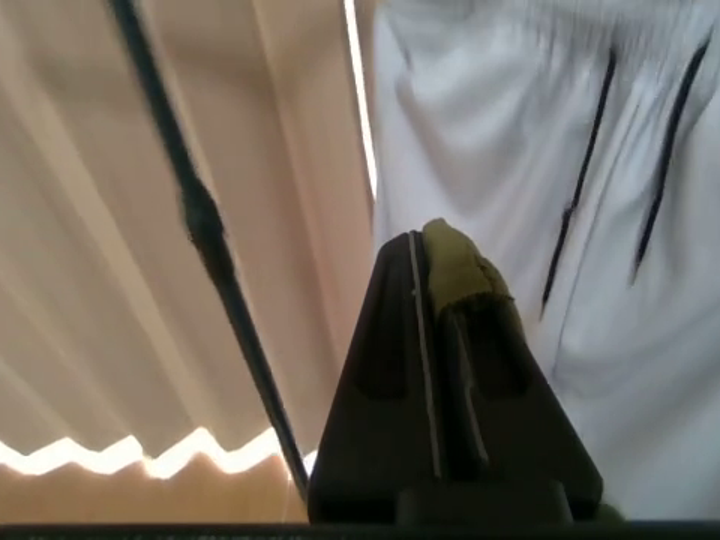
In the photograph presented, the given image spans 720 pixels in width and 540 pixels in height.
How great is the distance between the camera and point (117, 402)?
1.121m

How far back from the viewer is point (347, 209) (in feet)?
2.455

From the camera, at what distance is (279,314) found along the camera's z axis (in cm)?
89.3

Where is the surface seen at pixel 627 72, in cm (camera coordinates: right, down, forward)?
(16.4, -12.2, 28.8)

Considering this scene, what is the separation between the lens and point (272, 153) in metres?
0.696

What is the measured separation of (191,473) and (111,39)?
37.97 inches

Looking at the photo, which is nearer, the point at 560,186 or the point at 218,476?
the point at 560,186

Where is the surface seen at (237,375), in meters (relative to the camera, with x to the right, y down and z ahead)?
(-0.257, 0.222, 1.032)

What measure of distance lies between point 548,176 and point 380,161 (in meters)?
0.202

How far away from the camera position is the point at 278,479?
113.6cm

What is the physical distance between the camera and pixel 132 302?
90.3 centimetres

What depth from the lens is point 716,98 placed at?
10.22 inches

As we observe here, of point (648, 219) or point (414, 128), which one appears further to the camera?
point (414, 128)

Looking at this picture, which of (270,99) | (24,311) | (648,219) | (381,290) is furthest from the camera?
(24,311)

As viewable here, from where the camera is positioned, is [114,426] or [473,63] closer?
[473,63]

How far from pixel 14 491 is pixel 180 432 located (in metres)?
0.439

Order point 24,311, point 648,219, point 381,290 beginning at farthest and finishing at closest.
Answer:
point 24,311, point 648,219, point 381,290

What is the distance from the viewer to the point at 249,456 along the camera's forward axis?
119.3 centimetres

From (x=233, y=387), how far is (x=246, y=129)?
60.1 cm

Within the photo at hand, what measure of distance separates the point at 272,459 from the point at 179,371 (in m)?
0.342

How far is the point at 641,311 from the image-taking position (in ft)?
1.185

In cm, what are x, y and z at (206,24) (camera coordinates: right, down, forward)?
(-18.6, -29.7, 59.4)

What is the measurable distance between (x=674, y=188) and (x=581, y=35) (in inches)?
4.50
